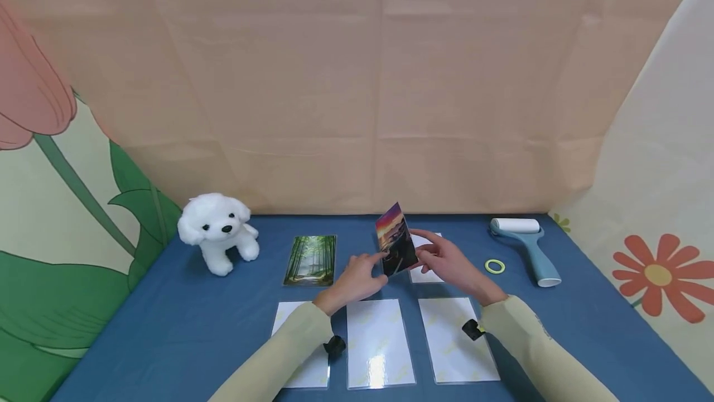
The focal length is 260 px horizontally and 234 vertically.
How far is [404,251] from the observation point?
0.534 m

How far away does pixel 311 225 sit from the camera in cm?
70.0

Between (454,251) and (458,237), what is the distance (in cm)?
27.3

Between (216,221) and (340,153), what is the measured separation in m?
0.284

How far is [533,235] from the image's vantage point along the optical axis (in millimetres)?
637

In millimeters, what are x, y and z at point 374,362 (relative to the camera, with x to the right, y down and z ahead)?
(21, 298, 441)

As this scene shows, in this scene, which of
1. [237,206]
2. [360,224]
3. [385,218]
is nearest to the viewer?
[237,206]

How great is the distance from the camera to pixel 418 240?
514 millimetres

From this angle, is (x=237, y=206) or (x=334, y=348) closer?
(x=334, y=348)

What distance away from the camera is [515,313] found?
0.368 meters

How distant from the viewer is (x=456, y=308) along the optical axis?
51.6 cm

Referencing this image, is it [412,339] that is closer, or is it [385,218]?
[412,339]

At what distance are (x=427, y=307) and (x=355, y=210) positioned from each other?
29.8 cm

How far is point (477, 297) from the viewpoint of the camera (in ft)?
1.349

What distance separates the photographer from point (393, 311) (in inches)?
20.25

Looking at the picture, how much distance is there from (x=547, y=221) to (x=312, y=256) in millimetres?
658

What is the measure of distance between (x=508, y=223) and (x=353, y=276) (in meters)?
0.435

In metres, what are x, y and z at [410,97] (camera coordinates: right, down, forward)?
(0.090, -0.210, 0.485)

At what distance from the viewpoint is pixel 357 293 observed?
0.445 metres

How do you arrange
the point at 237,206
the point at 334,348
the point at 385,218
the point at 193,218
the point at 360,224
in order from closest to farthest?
the point at 334,348 < the point at 193,218 < the point at 237,206 < the point at 385,218 < the point at 360,224

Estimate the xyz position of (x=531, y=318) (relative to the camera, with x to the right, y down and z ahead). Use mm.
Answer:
(235, 181, 367)

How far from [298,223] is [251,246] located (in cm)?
13.7
